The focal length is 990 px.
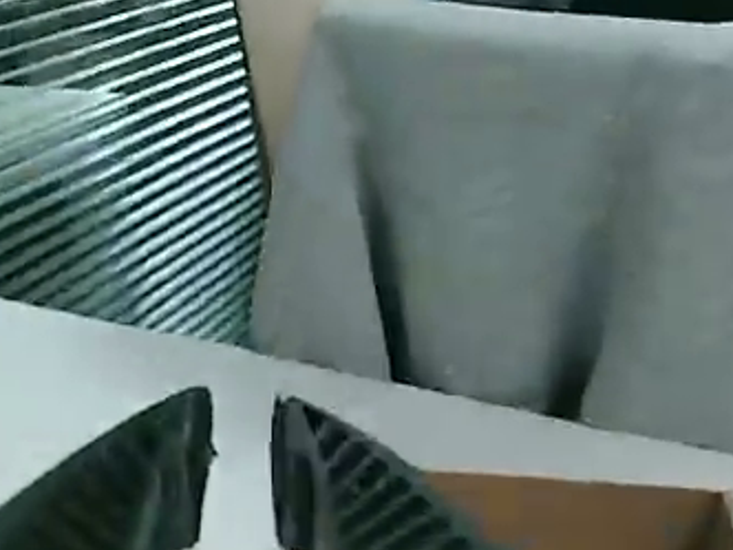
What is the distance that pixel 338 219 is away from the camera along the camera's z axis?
1.820 ft

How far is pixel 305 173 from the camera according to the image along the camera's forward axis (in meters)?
0.554

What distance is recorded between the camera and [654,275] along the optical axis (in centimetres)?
46.6

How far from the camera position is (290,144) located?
1.832 feet

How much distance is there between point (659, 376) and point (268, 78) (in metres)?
0.831

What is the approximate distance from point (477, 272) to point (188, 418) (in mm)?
408

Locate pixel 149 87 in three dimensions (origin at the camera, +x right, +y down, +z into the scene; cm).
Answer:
(-24.5, -21.2, 110.5)

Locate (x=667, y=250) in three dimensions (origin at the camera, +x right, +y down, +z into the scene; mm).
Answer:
(134, -11, 457)

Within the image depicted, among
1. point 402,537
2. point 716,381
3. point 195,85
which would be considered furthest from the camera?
point 195,85

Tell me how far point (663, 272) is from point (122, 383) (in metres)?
0.307

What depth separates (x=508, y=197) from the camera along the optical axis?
49.4cm

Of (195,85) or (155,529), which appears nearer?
(155,529)

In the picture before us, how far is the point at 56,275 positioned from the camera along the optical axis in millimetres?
1018

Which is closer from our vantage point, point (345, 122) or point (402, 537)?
point (402, 537)

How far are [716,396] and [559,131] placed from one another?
0.143 meters

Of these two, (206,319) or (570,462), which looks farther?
(206,319)

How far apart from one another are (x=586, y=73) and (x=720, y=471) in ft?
0.644

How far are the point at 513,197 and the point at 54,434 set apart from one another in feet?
0.896

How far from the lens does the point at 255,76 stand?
3.905ft

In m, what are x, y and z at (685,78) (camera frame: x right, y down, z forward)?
(0.131, -0.081, 0.423)

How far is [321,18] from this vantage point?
52.1 cm

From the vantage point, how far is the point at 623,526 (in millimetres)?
398

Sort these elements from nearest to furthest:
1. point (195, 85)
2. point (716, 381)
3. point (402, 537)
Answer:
point (402, 537)
point (716, 381)
point (195, 85)
